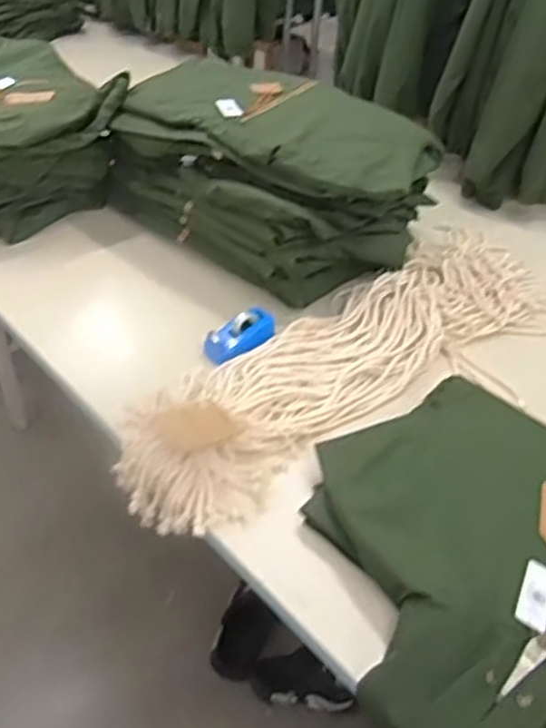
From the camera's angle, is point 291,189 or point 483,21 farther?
point 483,21

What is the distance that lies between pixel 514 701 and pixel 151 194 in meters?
1.014

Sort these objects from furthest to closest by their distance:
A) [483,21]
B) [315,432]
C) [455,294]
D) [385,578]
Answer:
[483,21], [455,294], [315,432], [385,578]

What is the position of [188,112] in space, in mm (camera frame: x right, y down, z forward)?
(-156, -461, 1265)

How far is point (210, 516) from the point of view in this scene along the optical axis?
2.939 feet

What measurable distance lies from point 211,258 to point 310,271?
0.729 feet

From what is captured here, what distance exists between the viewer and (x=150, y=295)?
1291 millimetres

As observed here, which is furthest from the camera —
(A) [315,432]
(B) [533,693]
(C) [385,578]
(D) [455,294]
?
(D) [455,294]

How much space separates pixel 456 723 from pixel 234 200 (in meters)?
0.812

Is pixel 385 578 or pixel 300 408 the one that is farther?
pixel 300 408

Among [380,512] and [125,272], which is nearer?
[380,512]

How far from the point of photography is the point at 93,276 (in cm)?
132.1

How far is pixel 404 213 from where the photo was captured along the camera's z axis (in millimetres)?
1329

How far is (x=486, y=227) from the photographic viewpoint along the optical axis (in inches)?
57.32

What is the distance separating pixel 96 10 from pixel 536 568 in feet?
7.535

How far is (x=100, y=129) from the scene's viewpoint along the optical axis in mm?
1343

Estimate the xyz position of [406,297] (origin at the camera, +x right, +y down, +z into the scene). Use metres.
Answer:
(0.224, -0.114, 1.202)

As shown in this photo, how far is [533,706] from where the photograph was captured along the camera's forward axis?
27.88 inches

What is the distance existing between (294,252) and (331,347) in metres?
0.166

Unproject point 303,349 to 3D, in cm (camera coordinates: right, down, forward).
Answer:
(4.7, -2.5, 112.3)

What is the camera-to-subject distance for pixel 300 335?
1147 millimetres

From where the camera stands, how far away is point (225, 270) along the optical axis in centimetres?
129.7

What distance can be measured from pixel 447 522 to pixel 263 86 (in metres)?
0.918
